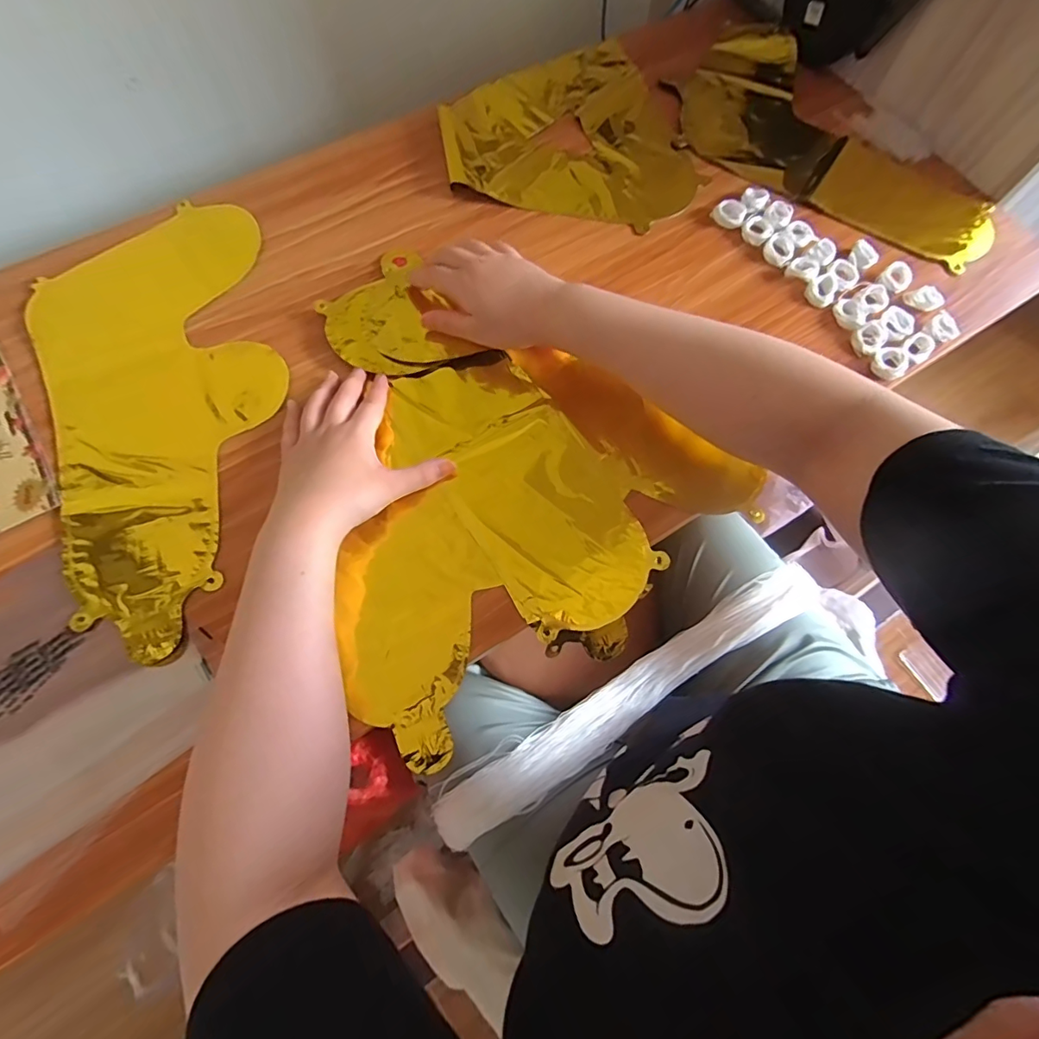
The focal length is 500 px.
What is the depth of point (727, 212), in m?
0.520
